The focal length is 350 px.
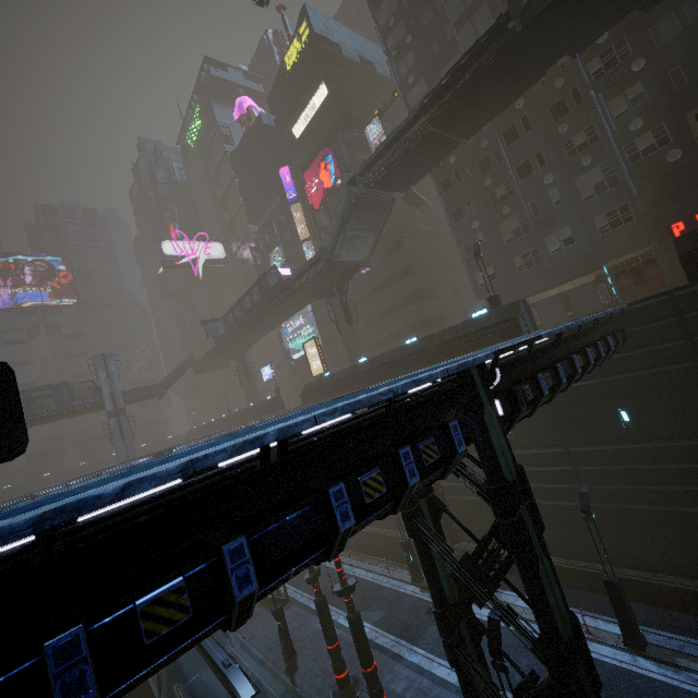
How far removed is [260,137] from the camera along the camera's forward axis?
54.1m

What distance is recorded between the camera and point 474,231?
97.5ft

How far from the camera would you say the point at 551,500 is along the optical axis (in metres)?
19.0

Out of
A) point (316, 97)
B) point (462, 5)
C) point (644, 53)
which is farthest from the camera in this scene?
point (316, 97)

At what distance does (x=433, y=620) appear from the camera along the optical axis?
1750 cm

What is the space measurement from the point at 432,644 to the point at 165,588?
18041 millimetres

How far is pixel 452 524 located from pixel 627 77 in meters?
30.2

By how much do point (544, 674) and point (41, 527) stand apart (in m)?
17.9

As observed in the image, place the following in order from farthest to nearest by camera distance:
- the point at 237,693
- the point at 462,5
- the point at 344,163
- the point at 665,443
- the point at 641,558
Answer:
1. the point at 344,163
2. the point at 462,5
3. the point at 641,558
4. the point at 665,443
5. the point at 237,693

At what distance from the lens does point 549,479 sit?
18.8m

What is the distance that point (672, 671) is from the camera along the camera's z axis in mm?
11727

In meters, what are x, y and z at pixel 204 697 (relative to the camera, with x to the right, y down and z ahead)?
(-4.98, 12.00, 12.02)

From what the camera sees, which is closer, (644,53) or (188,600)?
(188,600)

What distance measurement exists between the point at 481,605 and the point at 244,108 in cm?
7130

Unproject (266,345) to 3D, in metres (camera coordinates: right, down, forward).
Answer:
(-16.84, -0.78, 71.38)

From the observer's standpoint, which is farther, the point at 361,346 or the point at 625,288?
the point at 361,346

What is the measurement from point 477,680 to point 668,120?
28656mm

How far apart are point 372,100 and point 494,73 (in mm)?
30719

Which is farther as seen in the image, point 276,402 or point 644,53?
point 276,402

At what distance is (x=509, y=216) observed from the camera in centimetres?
2886

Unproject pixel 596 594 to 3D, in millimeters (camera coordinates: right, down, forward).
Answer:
(11220, 11170, 15852)

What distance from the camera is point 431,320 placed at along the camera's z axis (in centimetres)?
3750

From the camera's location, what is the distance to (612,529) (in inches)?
675
